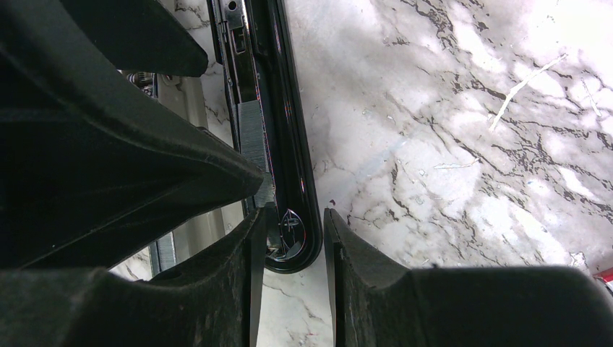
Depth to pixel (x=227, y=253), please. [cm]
8.9 cm
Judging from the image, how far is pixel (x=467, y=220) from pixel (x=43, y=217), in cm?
16.0 cm
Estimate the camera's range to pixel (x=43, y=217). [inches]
2.8 in
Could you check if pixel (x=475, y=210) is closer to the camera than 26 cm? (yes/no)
yes
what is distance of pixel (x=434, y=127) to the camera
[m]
0.151 m
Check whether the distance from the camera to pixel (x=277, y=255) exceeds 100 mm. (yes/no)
yes
